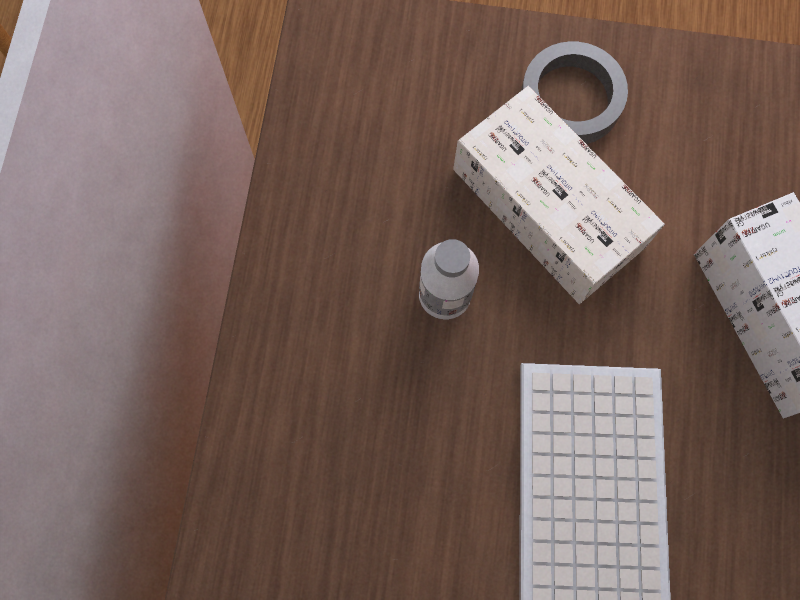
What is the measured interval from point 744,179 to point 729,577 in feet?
1.270

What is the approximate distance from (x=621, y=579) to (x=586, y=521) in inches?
2.21

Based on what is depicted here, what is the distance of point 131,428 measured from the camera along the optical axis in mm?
1009

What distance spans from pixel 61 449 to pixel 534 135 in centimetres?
52.5

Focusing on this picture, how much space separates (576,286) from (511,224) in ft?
0.292

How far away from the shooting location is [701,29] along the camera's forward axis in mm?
1713

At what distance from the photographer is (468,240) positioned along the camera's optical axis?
876mm

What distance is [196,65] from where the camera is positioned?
1064 mm

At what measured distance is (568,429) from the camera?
0.808 metres

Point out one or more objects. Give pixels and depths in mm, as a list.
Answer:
- bottle (448,279): 764 mm

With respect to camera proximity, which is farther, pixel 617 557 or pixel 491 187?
pixel 491 187

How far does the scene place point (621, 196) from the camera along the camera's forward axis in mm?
818

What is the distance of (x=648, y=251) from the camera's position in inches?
34.41

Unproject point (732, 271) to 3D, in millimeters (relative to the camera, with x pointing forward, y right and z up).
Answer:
(812, 304, 26)

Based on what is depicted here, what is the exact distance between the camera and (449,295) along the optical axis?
77.7 centimetres

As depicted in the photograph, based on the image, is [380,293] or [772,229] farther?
[380,293]

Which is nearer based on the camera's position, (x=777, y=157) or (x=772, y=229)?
(x=772, y=229)

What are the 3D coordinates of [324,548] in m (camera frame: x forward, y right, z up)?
(0.794, -0.067, -0.222)
